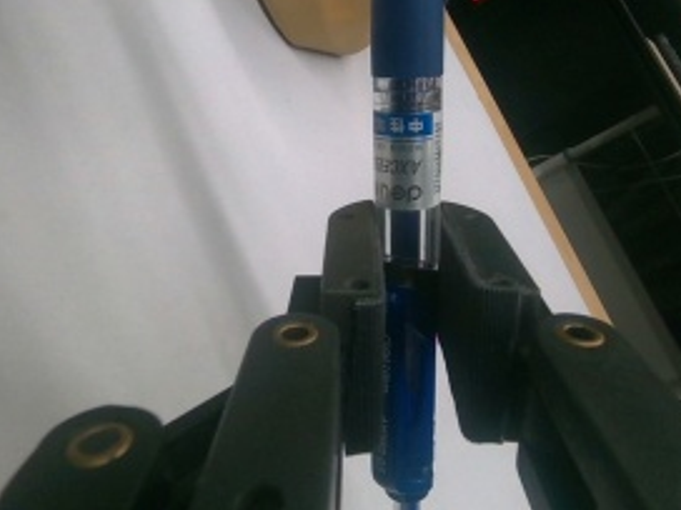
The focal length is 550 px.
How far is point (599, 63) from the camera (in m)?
1.654
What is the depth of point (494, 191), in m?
0.371
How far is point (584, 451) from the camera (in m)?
0.054
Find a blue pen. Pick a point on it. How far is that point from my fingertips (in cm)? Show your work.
Where the fingertips would meet: at (392, 244), depth ≈ 11.2 cm
Blue pen: at (416, 51), depth ≈ 8.7 cm
Ahead = object depth - fingertip depth = 8.7 - 11.2 = -2.5 cm
Right of the fingertips ≈ 0.2 cm
Down from the fingertips ≈ -3.2 cm
Distance = √(ahead² + right² + down²) = √((-2.5)² + 0.2² + (-3.2)²) = 4.1 cm
